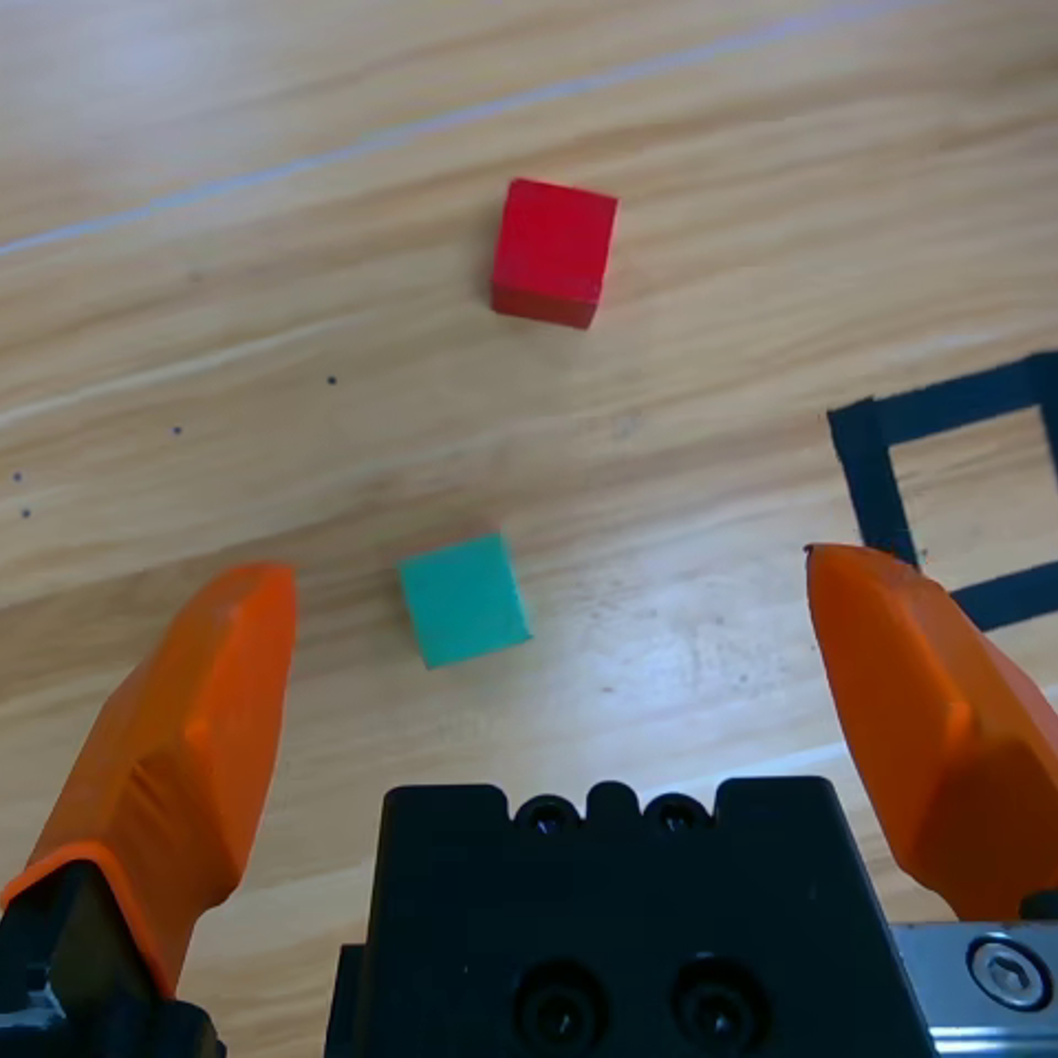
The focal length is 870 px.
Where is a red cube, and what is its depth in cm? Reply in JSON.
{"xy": [552, 250], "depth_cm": 30.9}
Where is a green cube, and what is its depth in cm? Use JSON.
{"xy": [463, 598], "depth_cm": 31.1}
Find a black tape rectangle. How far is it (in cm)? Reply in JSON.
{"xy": [959, 400], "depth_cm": 34.6}
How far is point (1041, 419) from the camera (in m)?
0.346
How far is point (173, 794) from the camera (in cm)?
9.3
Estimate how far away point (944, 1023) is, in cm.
6.5
